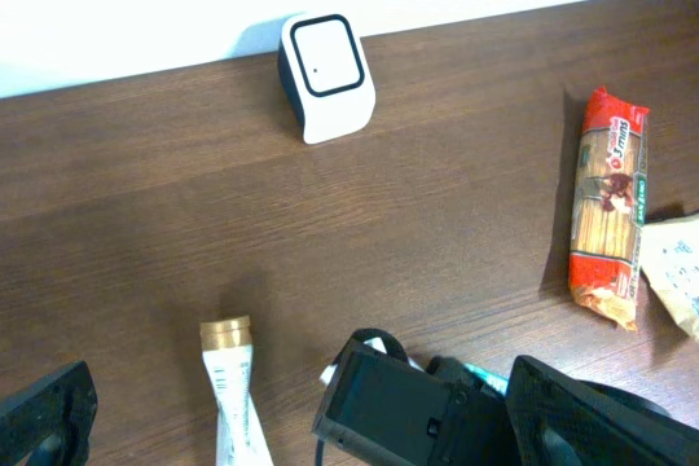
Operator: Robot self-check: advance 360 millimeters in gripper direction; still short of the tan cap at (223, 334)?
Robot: no
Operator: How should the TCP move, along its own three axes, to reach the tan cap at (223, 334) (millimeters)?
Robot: 75 left; 181 down; 236 forward
